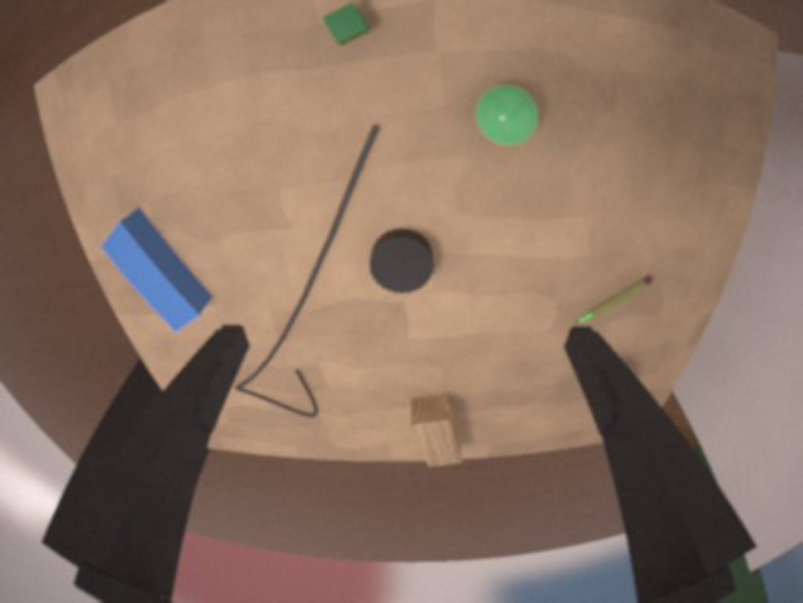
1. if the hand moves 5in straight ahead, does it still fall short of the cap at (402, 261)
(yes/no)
yes
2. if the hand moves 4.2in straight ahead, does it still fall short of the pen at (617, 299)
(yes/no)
yes
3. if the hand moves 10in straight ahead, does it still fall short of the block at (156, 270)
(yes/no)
no
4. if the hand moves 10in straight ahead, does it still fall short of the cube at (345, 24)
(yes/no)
no
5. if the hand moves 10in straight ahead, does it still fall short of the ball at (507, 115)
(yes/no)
no
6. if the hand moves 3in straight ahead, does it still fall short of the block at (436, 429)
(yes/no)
yes
